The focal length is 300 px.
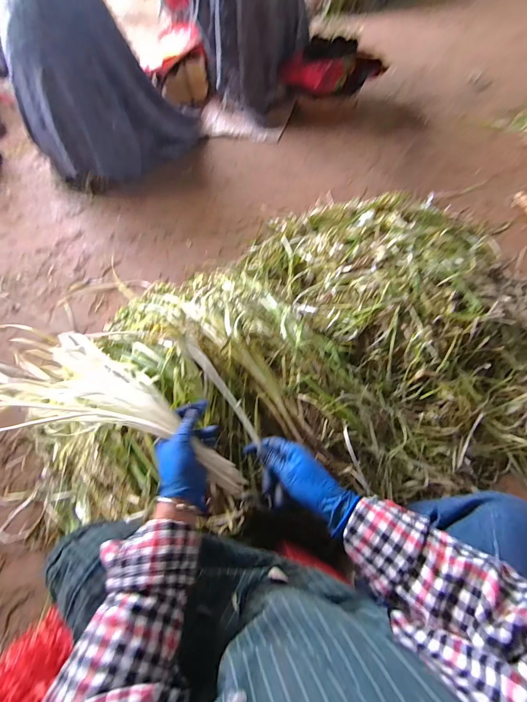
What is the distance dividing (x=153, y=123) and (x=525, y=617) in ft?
6.611

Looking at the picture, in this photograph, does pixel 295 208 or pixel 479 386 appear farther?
pixel 295 208

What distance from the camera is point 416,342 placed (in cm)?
80.7

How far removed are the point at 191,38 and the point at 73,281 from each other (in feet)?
6.081

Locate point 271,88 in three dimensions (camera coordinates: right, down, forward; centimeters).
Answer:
(4.3, -147.6, 169.2)

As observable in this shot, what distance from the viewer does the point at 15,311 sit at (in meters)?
1.159

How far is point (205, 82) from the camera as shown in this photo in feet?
6.106

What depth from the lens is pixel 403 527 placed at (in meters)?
0.331

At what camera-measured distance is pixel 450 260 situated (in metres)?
0.924

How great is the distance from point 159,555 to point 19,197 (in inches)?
75.98

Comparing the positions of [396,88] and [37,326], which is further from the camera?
[396,88]

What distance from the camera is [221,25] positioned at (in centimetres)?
152.3

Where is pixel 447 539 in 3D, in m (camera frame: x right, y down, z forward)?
(0.201, 0.206, 0.328)

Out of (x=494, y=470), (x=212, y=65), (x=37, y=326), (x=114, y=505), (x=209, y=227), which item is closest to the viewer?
(x=114, y=505)

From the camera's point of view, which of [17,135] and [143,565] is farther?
[17,135]

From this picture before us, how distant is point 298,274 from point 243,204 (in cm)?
60.1

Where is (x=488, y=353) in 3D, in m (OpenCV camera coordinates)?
(0.615, 0.007, 0.822)

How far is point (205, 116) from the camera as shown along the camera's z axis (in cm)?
181.2

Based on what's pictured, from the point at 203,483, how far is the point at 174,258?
42.25 inches

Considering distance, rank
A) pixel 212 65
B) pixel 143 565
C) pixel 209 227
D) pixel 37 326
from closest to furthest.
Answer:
pixel 143 565 → pixel 37 326 → pixel 209 227 → pixel 212 65

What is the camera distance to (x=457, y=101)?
171.5cm

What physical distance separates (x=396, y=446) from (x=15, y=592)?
3.164ft

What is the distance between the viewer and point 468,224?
1203 mm
